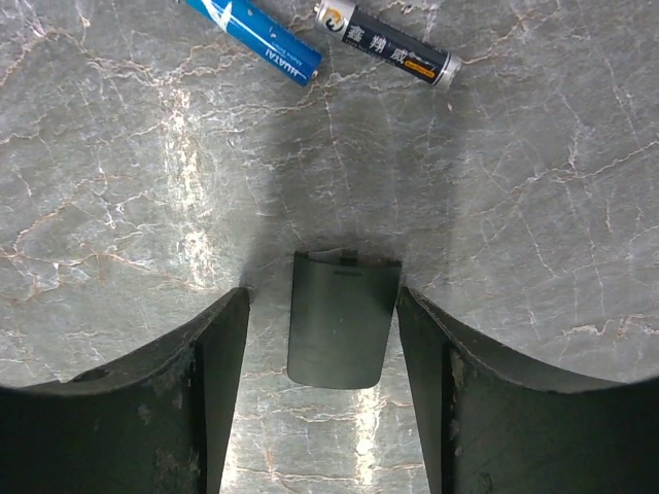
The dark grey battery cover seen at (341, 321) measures 0.037 m across.
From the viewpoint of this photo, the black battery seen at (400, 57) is 0.111 m away.
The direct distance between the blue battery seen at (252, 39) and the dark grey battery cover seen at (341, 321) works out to 0.095 m.
